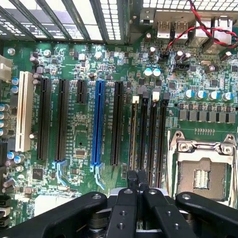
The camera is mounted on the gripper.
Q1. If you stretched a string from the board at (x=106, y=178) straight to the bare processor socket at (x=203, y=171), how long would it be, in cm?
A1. 10.6

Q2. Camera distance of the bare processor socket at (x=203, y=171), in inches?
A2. 8.2

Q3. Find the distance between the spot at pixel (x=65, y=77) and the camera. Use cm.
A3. 22.0

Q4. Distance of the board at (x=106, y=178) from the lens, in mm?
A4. 216

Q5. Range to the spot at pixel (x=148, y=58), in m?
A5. 0.215

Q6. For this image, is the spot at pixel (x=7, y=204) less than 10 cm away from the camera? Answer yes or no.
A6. no

